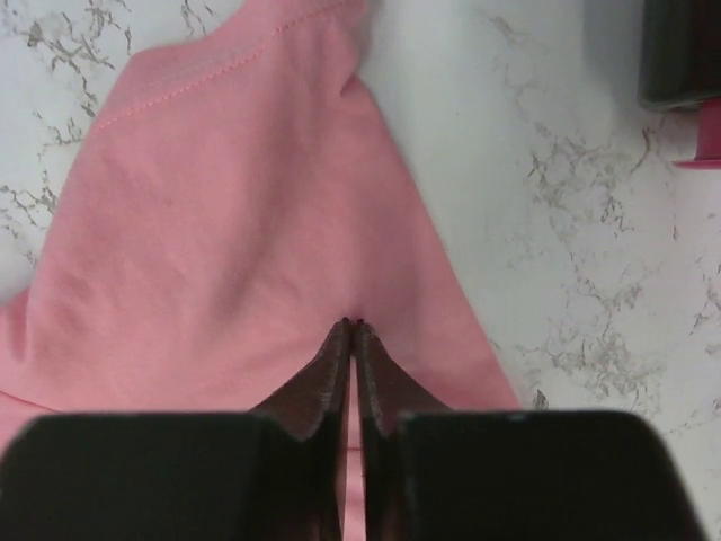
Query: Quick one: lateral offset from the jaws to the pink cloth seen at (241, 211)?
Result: left: 0.034 m
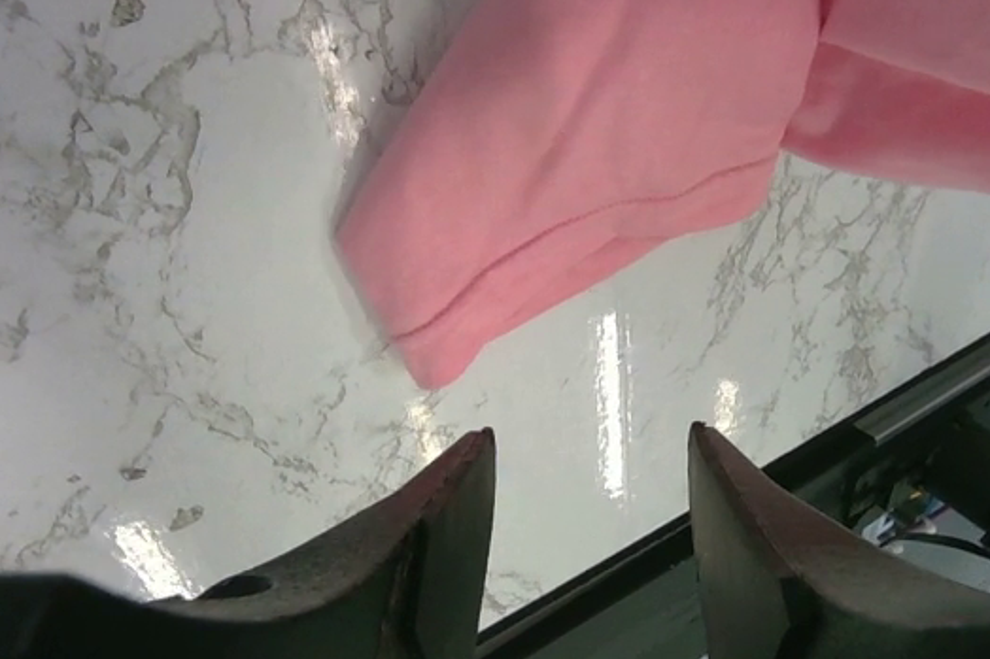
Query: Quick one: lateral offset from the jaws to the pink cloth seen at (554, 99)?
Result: left: 0.010 m
